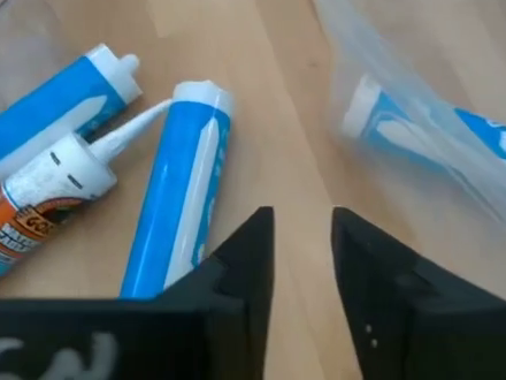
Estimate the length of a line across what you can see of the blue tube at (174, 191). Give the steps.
Physical size: about 4.7 cm
Edges: (149, 185), (213, 202)
Apparent size = sqrt((213 - 149)^2 + (202 - 185)^2) = 66 px
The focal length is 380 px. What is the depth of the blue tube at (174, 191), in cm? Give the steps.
Depth = focal length * physical size / apparent size = 380 * 4.7 / 66 = 27.1 cm
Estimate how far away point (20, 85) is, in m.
0.322
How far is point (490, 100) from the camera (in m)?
0.315
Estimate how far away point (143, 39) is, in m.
0.335
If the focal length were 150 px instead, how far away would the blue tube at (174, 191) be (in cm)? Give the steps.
Depth = focal length * physical size / apparent size = 150 * 4.7 / 66 = 10.7 cm
